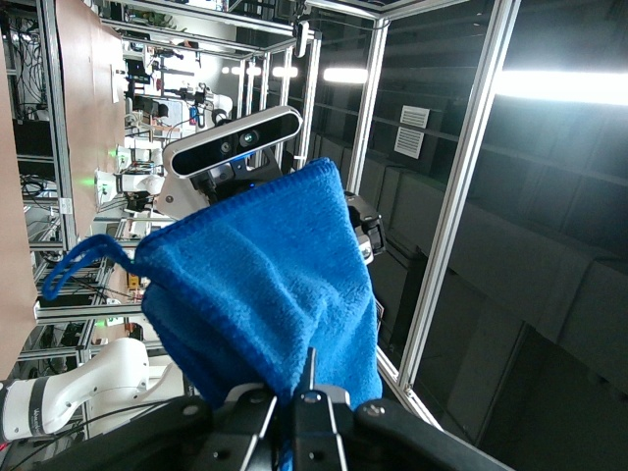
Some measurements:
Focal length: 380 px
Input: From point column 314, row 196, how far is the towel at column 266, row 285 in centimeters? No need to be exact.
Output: 4 centimeters
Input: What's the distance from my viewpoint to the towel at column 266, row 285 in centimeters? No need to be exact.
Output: 13 centimeters
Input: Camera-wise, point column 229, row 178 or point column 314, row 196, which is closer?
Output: point column 314, row 196
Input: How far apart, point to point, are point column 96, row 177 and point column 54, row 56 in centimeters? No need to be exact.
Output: 82 centimeters
